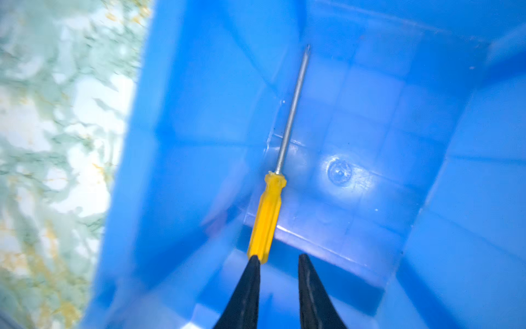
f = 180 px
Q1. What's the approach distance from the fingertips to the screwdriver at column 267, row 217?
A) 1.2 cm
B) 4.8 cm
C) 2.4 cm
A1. B)

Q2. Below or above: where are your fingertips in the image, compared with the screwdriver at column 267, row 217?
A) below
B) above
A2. A)

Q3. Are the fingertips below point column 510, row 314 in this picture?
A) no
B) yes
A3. A)

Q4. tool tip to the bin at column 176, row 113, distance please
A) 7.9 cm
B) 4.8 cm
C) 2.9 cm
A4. A)

